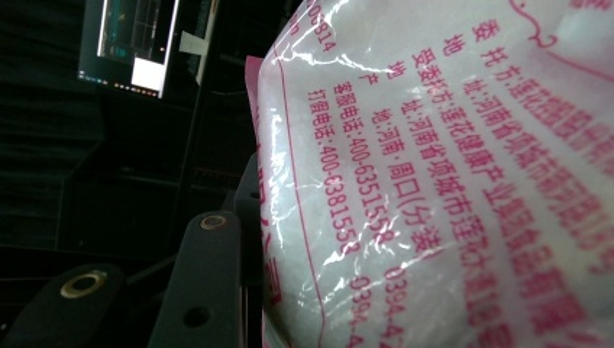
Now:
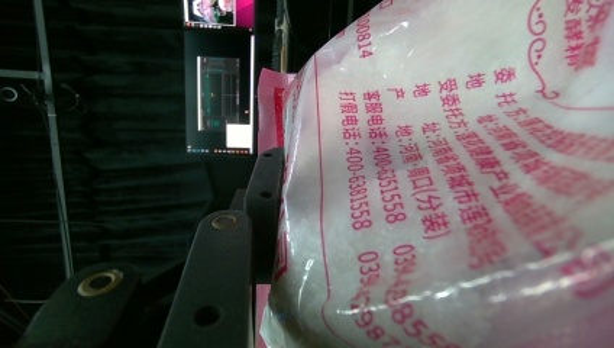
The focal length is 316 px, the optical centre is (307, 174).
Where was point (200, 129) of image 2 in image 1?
[100, 55]
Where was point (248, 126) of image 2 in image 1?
[161, 67]
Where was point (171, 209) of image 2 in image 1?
[47, 143]
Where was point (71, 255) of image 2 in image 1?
out of view
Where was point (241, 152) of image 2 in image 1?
[148, 94]
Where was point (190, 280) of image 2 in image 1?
on the gripper
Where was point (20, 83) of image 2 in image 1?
out of view
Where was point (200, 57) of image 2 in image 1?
out of view
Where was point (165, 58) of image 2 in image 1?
out of view
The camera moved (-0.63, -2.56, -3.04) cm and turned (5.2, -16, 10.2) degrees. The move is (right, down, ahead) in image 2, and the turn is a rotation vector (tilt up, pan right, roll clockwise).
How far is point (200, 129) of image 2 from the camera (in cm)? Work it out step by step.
Same point in image 1: (100, 55)
Lens distortion: small
Without the rotation = (100, 55) rotated by (-5.2, 16, -10.2) degrees = (200, 125)
Shift in y = 125 - 129 = -4 px, too small to triangulate
Depth by eye ~ 217.9 cm
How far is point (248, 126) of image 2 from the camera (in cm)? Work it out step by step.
Same point in image 1: (161, 67)
Lens distortion: small
Without the rotation = (161, 67) rotated by (-5.2, 16, -10.2) degrees = (248, 123)
Shift in y = 123 - 126 = -3 px, too small to triangulate
Depth by eye ~ 216.9 cm
